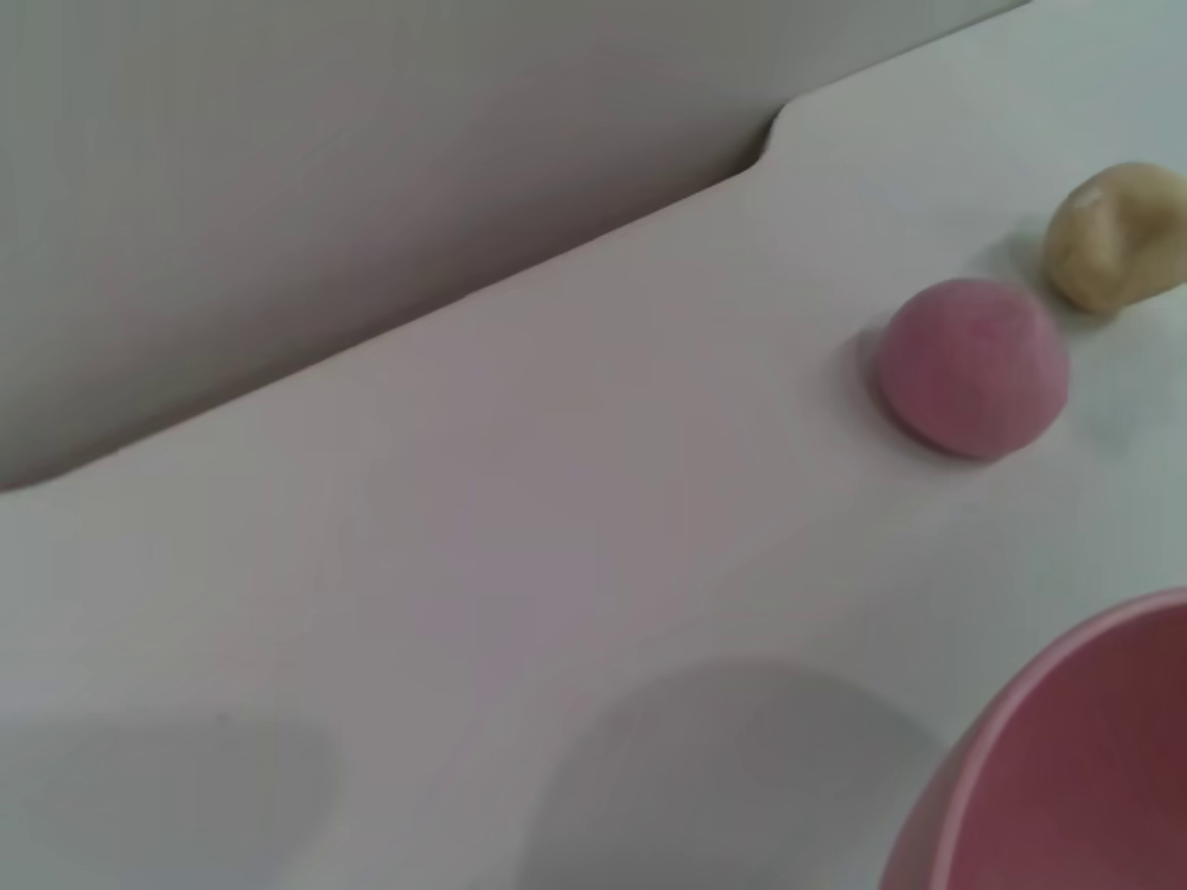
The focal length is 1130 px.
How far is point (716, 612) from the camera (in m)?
0.341
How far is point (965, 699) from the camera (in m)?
0.342
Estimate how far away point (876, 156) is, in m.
0.501
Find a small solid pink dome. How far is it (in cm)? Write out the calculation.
Pixel: (974, 371)
Opposite edges: (909, 301), (1042, 433)
Span in the image = sqrt((1042 - 909)^2 + (433 - 301)^2) = 187 px
True span ≈ 6.4 cm
Depth = focal length * true span / span in the image = 1130 * 6.4 / 187 = 38.7 cm
